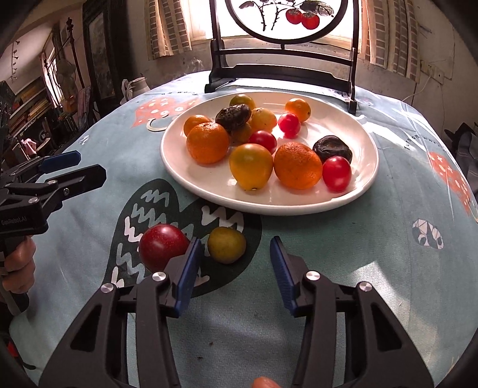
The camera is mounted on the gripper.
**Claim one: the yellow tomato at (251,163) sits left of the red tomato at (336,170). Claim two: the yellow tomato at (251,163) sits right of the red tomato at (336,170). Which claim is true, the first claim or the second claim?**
The first claim

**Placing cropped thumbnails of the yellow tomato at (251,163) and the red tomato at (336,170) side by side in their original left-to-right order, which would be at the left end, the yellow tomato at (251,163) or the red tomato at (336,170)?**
The yellow tomato

